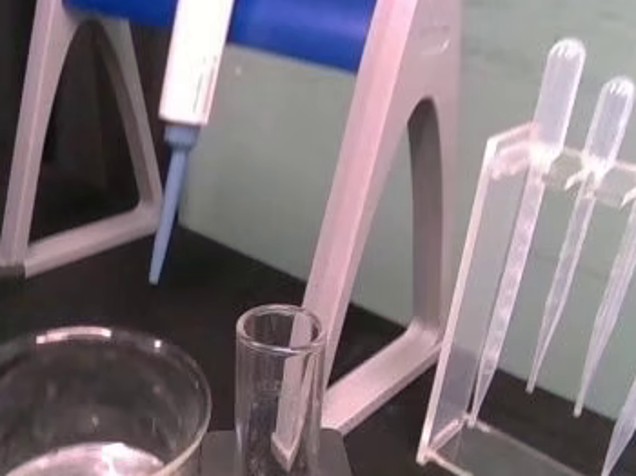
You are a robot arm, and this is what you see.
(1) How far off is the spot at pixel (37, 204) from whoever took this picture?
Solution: 65.7 centimeters
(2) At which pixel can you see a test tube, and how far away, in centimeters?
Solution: (273, 427), 14.2 centimeters
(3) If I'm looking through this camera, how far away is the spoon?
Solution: not in this picture
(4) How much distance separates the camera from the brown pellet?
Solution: not in view
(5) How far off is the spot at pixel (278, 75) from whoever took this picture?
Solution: 89.7 centimeters
